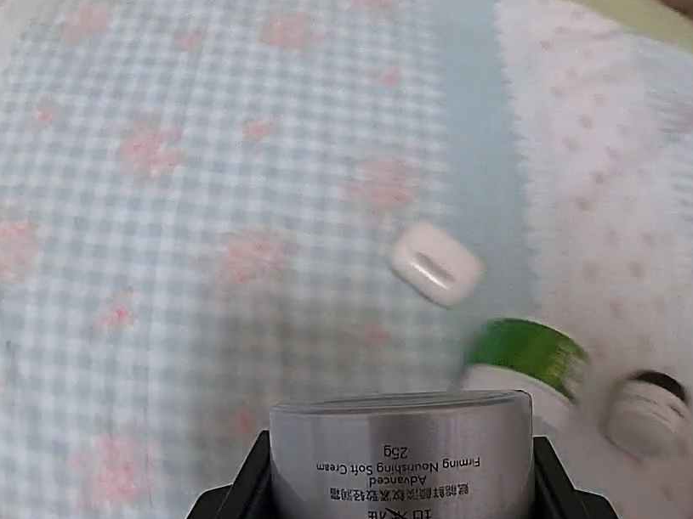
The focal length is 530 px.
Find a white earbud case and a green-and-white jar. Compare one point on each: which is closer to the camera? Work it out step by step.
White earbud case: at (436, 265), depth ≈ 36.1 cm
Green-and-white jar: at (525, 363), depth ≈ 30.2 cm
Comparison: 30.2 < 36.1
Answer: green-and-white jar
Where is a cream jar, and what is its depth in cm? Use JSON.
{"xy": [402, 475], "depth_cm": 8.4}
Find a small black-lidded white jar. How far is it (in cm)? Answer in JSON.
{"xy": [649, 409], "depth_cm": 34.0}
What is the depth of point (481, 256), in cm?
38.3
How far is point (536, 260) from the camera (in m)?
0.394
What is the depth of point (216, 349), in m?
0.311
